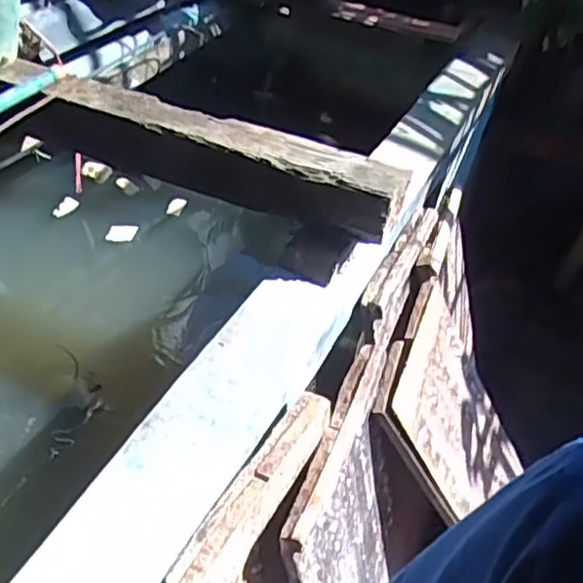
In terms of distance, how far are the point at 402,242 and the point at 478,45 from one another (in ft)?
2.17

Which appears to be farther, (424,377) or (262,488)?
(424,377)

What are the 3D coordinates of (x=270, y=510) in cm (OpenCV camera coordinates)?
(-2.3, 24.1, 72.2)

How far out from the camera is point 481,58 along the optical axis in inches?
61.80

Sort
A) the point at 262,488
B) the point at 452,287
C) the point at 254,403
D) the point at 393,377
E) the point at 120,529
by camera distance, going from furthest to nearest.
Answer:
1. the point at 452,287
2. the point at 393,377
3. the point at 254,403
4. the point at 262,488
5. the point at 120,529

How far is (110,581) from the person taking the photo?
0.60 metres

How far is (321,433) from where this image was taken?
0.80 m

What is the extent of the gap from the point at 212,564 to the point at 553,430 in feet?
5.26

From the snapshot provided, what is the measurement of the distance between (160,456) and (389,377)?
43.3 cm

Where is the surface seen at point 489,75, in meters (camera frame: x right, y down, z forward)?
(0.441, -0.479, 1.568)

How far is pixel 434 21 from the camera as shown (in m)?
1.52

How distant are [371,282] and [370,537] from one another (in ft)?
1.29

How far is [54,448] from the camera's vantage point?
0.94 m

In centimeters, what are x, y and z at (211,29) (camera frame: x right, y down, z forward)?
(-18.8, -60.3, 159.0)

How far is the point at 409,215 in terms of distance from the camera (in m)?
1.19

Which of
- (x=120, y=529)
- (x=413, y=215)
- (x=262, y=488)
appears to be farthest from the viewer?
(x=413, y=215)

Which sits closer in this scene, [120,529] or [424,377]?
[120,529]

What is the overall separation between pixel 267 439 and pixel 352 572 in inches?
12.51

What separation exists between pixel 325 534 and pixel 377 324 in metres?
0.34

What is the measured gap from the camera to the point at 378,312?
1.00 meters

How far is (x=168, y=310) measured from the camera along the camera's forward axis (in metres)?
1.79

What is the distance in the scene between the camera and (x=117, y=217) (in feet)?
4.98

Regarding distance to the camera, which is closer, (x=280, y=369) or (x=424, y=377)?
(x=280, y=369)
